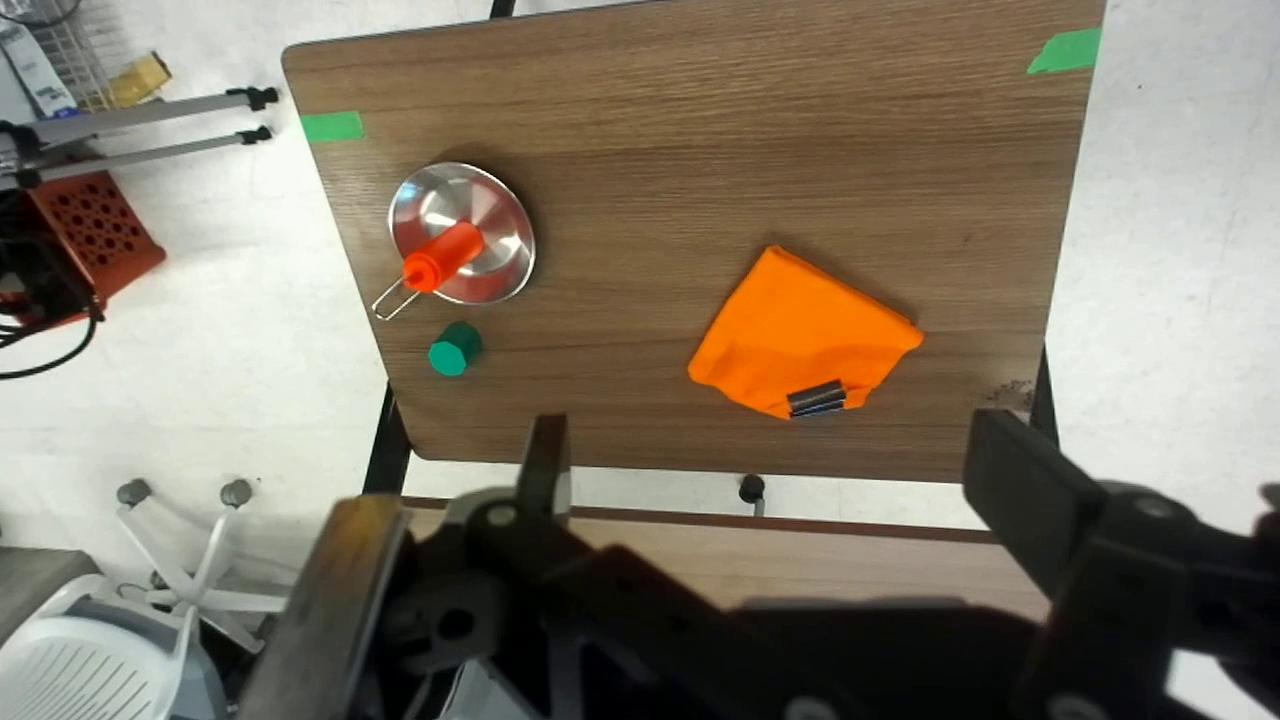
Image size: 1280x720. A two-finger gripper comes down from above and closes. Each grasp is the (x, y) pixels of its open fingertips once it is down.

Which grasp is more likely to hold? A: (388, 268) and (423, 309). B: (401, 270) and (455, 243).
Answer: B

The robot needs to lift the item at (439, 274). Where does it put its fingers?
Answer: [[408, 230], [455, 296]]

